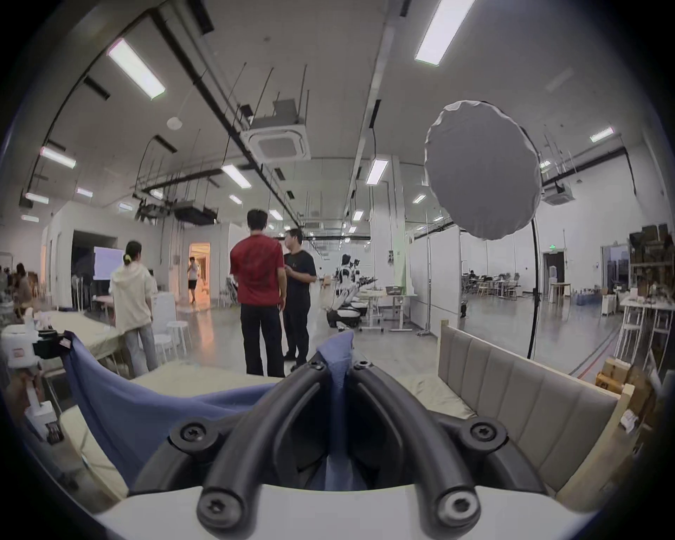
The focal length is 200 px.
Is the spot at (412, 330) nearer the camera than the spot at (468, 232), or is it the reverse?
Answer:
The spot at (468, 232).
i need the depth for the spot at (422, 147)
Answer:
~5.41 m.
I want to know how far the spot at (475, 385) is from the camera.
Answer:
~0.70 m.
